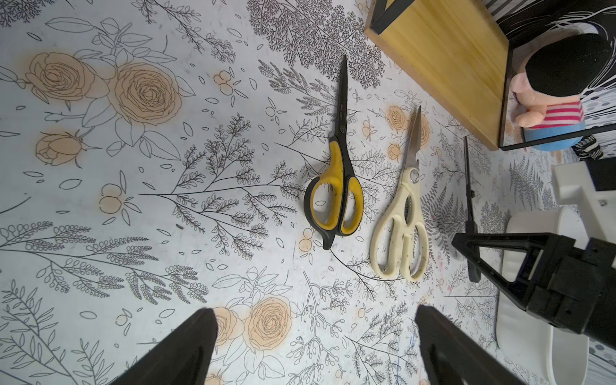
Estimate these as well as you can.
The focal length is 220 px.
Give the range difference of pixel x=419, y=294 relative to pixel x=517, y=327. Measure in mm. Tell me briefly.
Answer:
Close to -52 mm.
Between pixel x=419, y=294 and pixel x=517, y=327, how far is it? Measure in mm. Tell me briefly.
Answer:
roughly 190 mm
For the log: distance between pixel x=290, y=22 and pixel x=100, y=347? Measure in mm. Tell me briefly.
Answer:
~261 mm
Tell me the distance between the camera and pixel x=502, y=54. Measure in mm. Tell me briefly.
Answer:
It's about 371 mm away.
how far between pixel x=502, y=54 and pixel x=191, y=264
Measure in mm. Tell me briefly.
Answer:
Approximately 538 mm.
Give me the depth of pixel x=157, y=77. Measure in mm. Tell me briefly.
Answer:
That's 146 mm.
